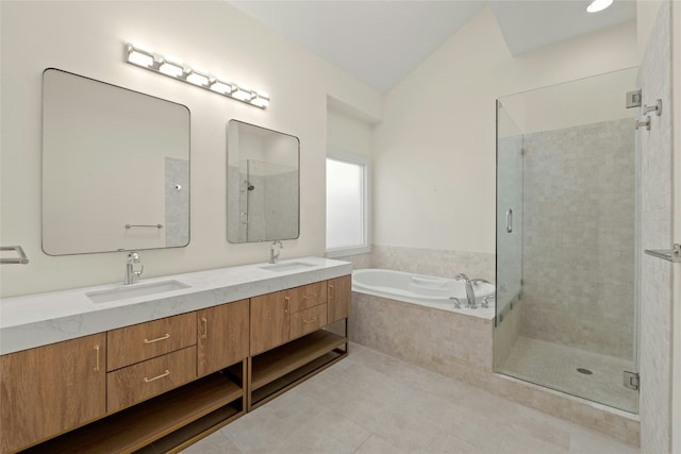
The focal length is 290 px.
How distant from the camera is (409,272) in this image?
357 cm

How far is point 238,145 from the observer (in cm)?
235

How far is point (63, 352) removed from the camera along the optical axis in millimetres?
1153

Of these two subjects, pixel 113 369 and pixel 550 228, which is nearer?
pixel 113 369

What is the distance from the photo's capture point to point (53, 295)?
4.81 ft

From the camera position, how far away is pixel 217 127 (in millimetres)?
2211

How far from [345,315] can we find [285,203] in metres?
1.13

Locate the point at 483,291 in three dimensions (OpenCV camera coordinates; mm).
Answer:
(1296, 588, 2668)

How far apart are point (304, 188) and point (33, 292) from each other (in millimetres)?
1963

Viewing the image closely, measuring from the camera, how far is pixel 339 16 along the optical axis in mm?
2629

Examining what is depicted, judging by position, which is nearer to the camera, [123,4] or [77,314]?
[77,314]

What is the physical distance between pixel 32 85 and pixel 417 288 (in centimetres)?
329

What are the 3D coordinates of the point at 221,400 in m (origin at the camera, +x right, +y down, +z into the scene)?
(-0.70, 1.02, 1.73)

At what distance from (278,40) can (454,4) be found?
5.65 feet

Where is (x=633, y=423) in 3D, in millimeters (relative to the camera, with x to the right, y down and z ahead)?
(1607, 1079, 1615)

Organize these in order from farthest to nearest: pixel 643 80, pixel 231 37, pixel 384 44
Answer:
1. pixel 384 44
2. pixel 231 37
3. pixel 643 80

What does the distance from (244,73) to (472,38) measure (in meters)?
2.40

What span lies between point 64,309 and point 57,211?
622 millimetres

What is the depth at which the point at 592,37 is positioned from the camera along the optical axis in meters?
2.52

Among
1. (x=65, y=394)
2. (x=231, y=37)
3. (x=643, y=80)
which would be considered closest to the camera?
(x=65, y=394)

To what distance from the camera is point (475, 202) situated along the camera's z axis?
3105 mm

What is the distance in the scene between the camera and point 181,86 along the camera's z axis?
201 cm
